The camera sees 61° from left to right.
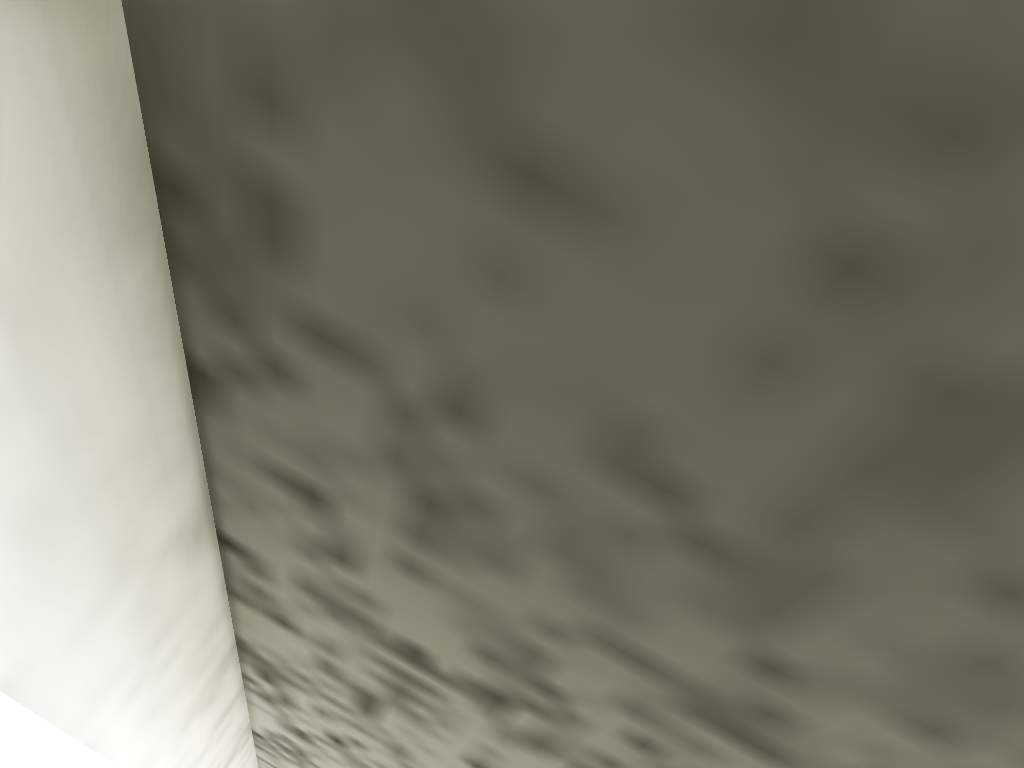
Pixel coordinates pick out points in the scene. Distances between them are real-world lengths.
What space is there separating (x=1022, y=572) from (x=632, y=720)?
191mm

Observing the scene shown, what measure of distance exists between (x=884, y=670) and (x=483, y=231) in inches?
6.27

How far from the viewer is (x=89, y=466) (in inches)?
10.22

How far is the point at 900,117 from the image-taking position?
0.123 m

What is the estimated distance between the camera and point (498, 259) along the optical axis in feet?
0.597

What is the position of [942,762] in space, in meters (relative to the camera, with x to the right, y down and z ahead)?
(0.125, 0.110, 0.252)

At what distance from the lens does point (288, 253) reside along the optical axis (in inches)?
8.44

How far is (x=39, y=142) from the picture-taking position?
17.5cm

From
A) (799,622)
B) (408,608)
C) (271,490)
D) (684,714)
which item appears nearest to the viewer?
(799,622)

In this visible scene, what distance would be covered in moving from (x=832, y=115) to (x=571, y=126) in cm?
4.3

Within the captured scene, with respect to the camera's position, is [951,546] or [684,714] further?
[684,714]

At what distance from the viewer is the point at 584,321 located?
0.604ft

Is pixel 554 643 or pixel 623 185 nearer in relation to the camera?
pixel 623 185

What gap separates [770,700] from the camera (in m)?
0.272

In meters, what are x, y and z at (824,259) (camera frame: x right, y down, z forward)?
(0.053, -0.021, 0.146)

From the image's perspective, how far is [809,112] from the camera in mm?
129

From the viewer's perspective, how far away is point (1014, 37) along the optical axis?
110 millimetres

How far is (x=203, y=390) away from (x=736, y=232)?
206mm

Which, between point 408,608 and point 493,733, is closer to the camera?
point 408,608

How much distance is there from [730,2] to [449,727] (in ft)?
1.372

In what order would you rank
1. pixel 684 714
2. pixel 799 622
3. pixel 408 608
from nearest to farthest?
pixel 799 622 → pixel 684 714 → pixel 408 608

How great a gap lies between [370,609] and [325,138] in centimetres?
25.2

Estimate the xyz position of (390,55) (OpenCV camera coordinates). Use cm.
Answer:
(-2.2, -5.9, 15.6)
